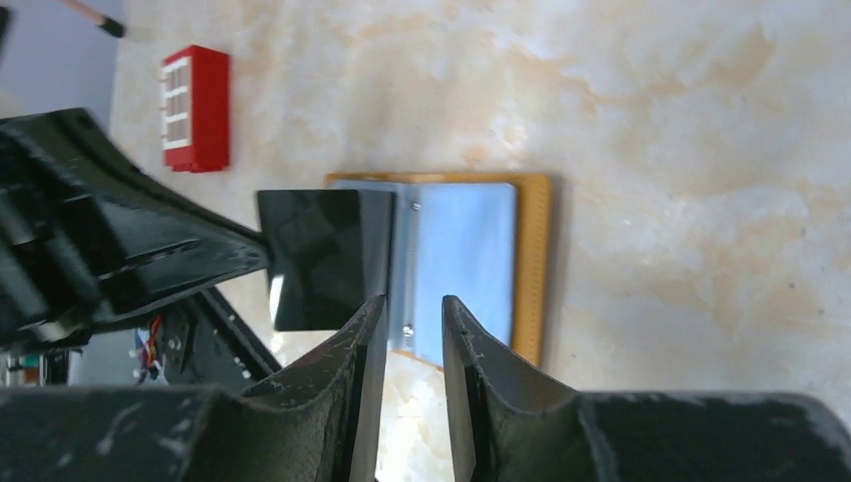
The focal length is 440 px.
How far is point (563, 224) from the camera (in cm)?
19.1
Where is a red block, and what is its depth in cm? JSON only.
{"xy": [196, 69], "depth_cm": 35.4}
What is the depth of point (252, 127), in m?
0.355
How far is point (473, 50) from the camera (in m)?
0.218
